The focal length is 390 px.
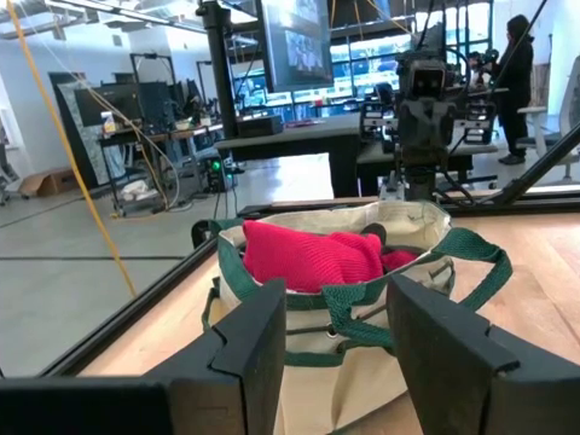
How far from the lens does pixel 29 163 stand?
5.730 meters

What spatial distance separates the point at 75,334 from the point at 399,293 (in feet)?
8.288

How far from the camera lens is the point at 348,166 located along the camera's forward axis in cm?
111.7

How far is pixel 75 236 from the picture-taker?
4089 millimetres

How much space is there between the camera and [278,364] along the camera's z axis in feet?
0.287

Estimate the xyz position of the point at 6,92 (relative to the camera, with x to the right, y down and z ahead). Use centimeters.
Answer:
(-388.2, -171.5, 539.7)

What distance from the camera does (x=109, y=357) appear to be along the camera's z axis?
0.437 meters

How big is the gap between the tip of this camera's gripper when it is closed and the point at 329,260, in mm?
132

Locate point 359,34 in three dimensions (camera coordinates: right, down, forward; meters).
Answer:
(0.673, -1.766, 3.765)

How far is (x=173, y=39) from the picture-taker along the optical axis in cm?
547.8

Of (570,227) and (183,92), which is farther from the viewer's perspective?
(183,92)

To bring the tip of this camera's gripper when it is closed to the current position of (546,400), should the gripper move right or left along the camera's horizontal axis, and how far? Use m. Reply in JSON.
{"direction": "right", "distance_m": 0.019}

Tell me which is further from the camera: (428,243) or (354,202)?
(354,202)

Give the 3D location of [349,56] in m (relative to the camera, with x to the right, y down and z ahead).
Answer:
(0.589, -1.582, 3.833)

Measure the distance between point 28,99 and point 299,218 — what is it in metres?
6.597

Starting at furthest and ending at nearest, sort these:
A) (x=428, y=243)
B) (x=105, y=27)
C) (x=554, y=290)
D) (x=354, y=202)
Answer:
(x=105, y=27) > (x=354, y=202) > (x=554, y=290) > (x=428, y=243)

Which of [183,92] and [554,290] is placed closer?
[554,290]

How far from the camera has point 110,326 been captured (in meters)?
0.474

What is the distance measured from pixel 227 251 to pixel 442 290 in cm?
15.2

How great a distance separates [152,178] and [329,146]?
414.2 cm

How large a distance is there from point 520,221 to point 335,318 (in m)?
0.558

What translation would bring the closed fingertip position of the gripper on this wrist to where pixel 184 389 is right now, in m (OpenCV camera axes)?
(-0.023, -0.003, -0.070)

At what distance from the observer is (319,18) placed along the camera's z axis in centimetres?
145.4

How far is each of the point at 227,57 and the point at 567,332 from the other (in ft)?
3.427

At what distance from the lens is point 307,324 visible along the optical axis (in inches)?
9.32

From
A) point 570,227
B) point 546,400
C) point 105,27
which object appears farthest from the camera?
point 105,27

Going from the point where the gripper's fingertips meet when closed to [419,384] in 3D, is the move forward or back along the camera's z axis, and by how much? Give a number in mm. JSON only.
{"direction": "back", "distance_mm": 26}
